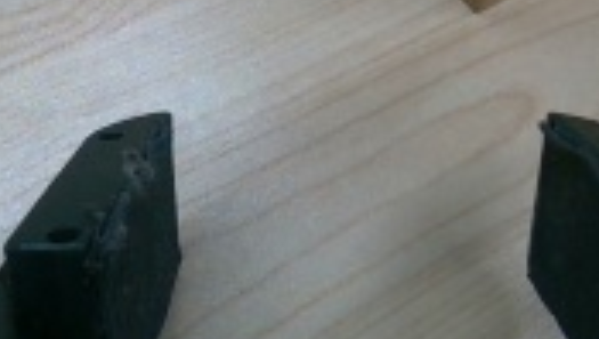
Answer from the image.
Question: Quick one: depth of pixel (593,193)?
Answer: Maybe 7.7 centimeters.

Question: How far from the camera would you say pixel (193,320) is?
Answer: Close to 10.2 centimeters.

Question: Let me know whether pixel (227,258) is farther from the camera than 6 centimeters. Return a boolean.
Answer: True

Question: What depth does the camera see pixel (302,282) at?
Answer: I'd estimate 10.6 centimeters.

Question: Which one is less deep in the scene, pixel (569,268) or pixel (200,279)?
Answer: Going with pixel (569,268).

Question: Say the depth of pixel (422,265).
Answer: 10.9 centimeters.

